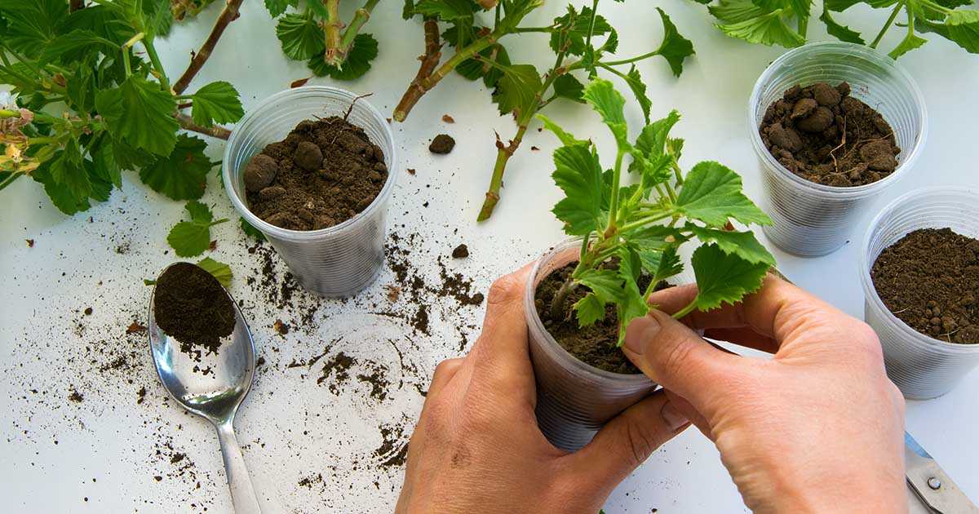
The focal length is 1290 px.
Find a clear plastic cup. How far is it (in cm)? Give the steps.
Position in the image: (821, 202)
Endpoints: (793, 251), (866, 48)
Apparent size = sqrt((866 - 793)^2 + (251 - 48)^2) = 216 px
True size: about 8.7 cm
Distance from the camera = focal length * true size / apparent size = 1290 * 8.7 / 216 = 52.0 cm
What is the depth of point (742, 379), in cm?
39.1
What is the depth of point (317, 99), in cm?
52.0
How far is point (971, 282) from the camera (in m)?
0.498
